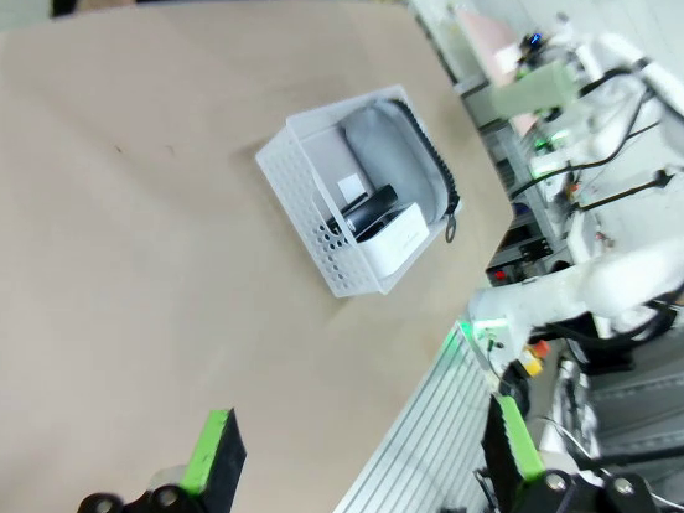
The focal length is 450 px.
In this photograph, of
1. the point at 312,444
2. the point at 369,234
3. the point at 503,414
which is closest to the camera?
the point at 503,414

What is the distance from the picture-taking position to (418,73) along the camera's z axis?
0.894 meters

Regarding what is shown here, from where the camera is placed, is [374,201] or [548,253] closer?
[374,201]

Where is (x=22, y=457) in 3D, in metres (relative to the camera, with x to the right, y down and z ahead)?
(-0.233, 0.145, 0.246)

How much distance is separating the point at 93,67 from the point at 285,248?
0.285 meters

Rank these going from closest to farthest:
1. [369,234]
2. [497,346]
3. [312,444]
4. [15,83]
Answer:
[15,83]
[312,444]
[369,234]
[497,346]

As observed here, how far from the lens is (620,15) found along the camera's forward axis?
2.242m

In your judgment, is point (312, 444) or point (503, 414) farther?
point (312, 444)

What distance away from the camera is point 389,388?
55.7cm

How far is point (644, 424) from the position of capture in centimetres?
210.2

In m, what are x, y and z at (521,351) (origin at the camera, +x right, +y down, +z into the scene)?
(0.444, 0.230, 1.036)

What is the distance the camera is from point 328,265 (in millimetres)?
509

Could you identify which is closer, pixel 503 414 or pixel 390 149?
pixel 503 414

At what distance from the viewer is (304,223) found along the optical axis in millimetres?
500

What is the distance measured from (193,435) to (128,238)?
0.182 m

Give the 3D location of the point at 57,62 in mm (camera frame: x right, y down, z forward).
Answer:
(-270, -191, 344)

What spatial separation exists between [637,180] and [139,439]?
10.071ft

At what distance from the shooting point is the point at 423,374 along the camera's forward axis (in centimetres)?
61.7

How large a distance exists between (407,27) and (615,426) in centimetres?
251.8

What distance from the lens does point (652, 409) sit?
84.23 inches

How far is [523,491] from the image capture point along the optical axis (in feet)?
0.286

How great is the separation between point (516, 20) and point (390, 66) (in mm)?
2524

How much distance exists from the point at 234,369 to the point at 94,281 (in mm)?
154
